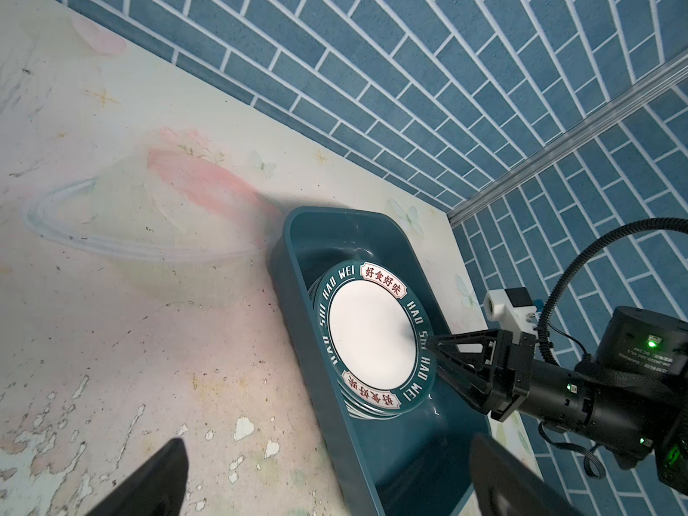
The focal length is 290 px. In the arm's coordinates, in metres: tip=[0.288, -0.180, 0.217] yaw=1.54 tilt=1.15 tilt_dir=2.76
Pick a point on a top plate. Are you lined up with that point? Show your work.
Top plate: pixel (365, 341)
Where the gripper would land, going straight down: (166, 468)
Gap right in the picture ≈ 0.175 m
Gap up in the picture ≈ 0.123 m
Picture right, in the arm's axes = (cos(yaw), sin(yaw)) = (cos(1.54), sin(1.54)) = (0.031, 1.000)
Picture up, in the arm's axes = (-sin(yaw), cos(yaw)) = (-1.000, 0.031)
Move = gap right × picture right + gap up × picture up = 0.175 × (0.031, 1.000) + 0.123 × (-1.000, 0.031) = (-0.118, 0.179) m
Target = tip + move = (0.288, -0.180) + (-0.118, 0.179) = (0.170, -0.001) m
Distance to move = √((-0.118)² + 0.179²) = 0.214 m
Lined up (within 0.02 m)? 0.214 ≥ 0.02, so no
